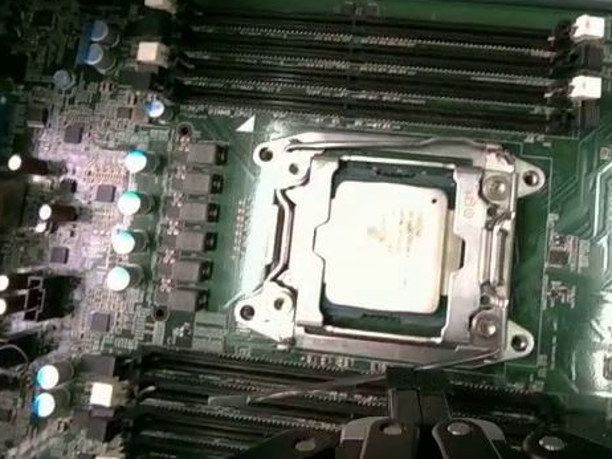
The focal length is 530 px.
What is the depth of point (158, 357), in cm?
17.9
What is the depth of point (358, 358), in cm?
18.0
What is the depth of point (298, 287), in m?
0.178
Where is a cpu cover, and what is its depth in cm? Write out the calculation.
Location: (300, 240)
Opposite edges: (381, 359), (397, 137)
Size in the image = √((397 - 381)² + (359 - 137)²) = 223 px
True size ≈ 7.6 cm
Distance from the camera = focal length × true size / size in the image = 530 × 7.6 / 223 = 18.1 cm
